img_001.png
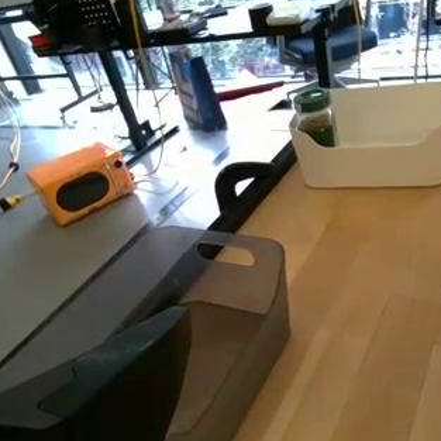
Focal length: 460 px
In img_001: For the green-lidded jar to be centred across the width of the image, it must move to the left.
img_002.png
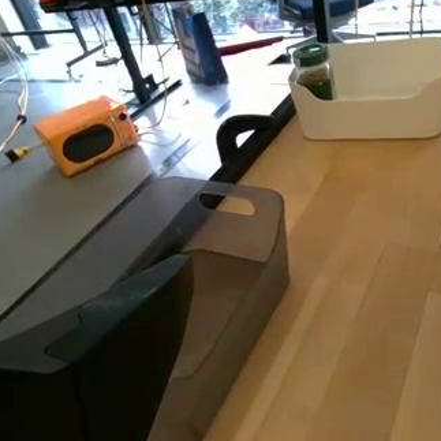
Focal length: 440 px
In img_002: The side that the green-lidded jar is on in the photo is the right.
